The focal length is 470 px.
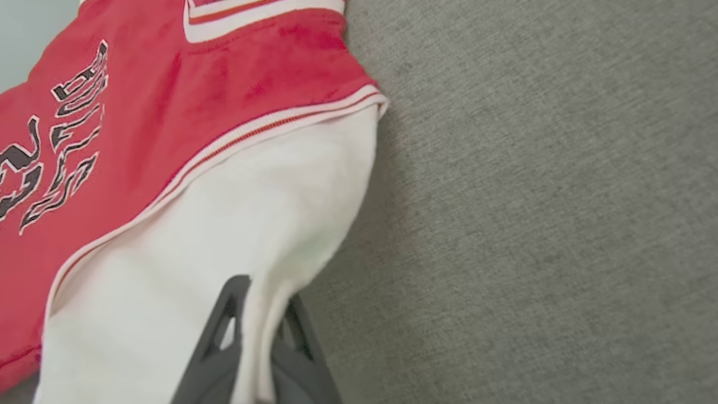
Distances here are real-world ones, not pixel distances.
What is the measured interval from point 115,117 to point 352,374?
17.5 cm

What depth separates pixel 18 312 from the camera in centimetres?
19.1

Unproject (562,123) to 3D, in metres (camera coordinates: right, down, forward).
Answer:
(0.059, -0.023, 0.153)

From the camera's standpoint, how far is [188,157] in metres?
0.166

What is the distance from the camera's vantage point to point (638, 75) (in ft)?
0.492

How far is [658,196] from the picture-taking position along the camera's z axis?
136 millimetres

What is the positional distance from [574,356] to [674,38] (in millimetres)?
94

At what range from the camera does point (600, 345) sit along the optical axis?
0.420 feet

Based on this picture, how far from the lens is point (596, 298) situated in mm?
132

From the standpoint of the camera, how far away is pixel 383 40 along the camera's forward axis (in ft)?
0.634

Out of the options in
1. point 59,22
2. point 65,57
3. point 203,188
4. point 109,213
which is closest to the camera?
point 203,188

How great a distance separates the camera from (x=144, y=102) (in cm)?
20.8

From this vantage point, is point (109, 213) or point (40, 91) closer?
point (109, 213)

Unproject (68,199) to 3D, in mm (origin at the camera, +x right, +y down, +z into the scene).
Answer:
(-149, -2, 216)

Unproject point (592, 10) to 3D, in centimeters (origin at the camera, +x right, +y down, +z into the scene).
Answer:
(7.2, -6.0, 16.3)

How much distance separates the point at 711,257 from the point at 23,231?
28.8 centimetres

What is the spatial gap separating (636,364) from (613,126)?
65 millimetres

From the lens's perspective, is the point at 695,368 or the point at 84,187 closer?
the point at 695,368

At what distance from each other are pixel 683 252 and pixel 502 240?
42 mm

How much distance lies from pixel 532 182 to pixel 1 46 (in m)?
0.776

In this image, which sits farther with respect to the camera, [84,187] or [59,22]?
[59,22]

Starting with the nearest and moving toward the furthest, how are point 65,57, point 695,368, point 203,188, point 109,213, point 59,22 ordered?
point 695,368
point 203,188
point 109,213
point 65,57
point 59,22

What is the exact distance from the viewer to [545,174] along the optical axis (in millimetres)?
149
